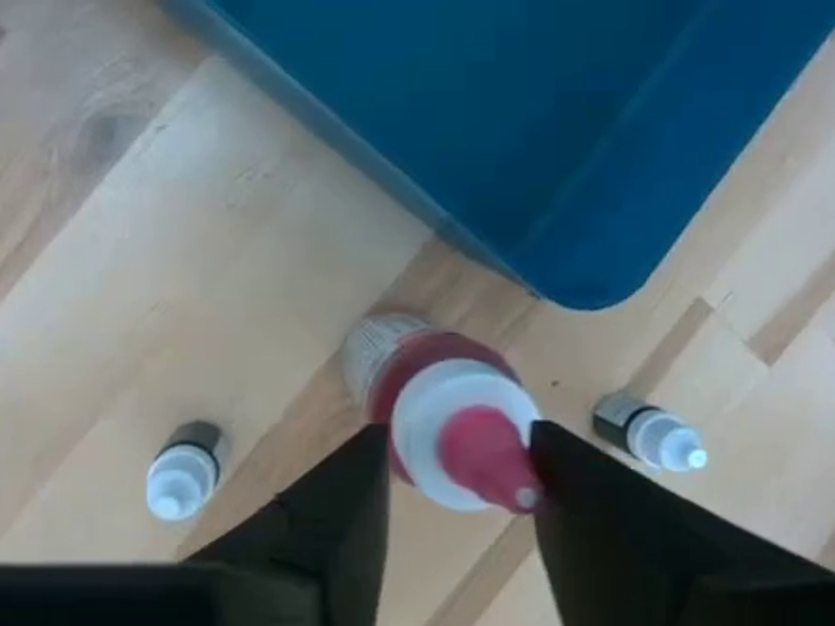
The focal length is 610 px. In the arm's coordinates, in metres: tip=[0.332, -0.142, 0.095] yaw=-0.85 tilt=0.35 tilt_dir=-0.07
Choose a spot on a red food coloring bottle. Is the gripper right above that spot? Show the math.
Red food coloring bottle: pixel (433, 388)
Spot straight below the gripper: (465, 453)
Offset right in the picture ≈ -0.004 m
Offset up in the picture ≈ 0.011 m
Picture right, in the arm's axes = (cos(yaw), sin(yaw)) = (cos(-0.85), sin(-0.85)) = (0.660, -0.751)
Picture up, in the arm's axes = (-sin(yaw), cos(yaw)) = (0.751, 0.660)
Move = offset right × picture right + offset up × picture up = -0.004 × (0.660, -0.751) + 0.011 × (0.751, 0.660) = (0.006, 0.010) m
Target = tip + move = (0.332, -0.142) + (0.006, 0.010) = (0.338, -0.132) m
Distance to move = √(0.006² + 0.010²) = 0.012 m
Lined up (within 0.02 m)? 0.012 < 0.02, so yes
